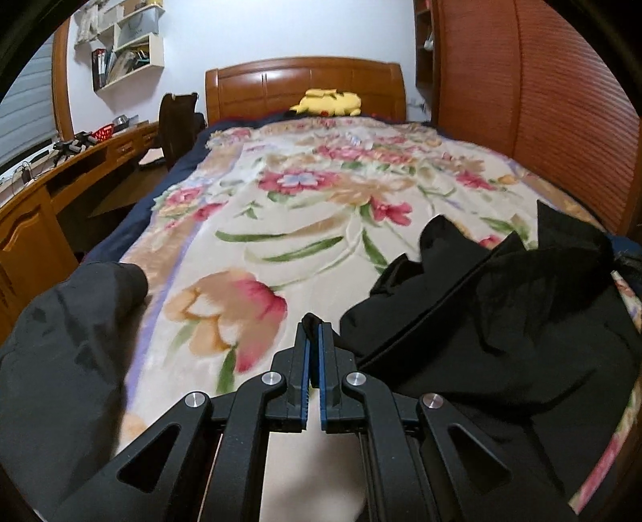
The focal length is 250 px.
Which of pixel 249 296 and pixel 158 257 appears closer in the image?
pixel 249 296

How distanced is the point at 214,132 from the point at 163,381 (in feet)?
4.740

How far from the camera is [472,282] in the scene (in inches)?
7.01

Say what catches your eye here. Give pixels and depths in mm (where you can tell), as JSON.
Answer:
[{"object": "floral blanket", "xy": [305, 225], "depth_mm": 406}, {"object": "large black garment", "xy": [502, 313]}, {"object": "wooden desk", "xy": [44, 189]}, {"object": "yellow plush toy", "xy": [327, 102], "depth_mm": 1270}, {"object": "wardrobe", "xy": [534, 105]}, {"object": "dark grey garment", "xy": [68, 333]}]

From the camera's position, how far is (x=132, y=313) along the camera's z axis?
0.265 metres

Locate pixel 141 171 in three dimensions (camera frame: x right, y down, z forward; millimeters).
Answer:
(-1018, -584, 1117)

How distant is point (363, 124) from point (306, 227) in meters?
1.167

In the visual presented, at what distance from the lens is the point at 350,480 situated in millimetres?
134

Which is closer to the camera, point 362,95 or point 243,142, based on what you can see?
point 243,142

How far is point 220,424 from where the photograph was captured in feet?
0.199

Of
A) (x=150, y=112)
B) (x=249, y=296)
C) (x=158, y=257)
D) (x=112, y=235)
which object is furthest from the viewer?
(x=150, y=112)

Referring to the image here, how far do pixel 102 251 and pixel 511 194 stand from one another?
40.75 inches

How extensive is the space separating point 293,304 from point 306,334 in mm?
166

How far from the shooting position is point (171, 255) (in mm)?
363

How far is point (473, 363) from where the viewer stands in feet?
0.546

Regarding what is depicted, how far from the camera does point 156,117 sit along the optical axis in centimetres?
131.8

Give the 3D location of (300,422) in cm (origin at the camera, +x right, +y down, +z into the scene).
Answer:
(-0.4, 4.4, 6.3)

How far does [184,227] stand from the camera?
430 mm
